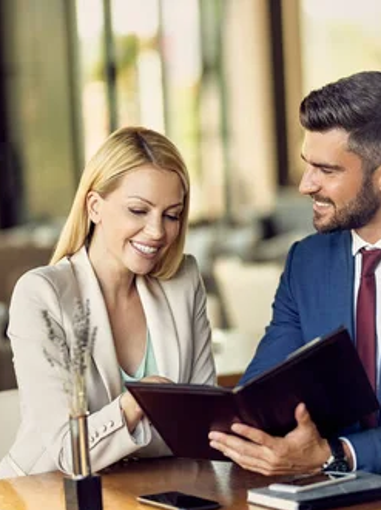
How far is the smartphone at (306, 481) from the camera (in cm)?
237.9
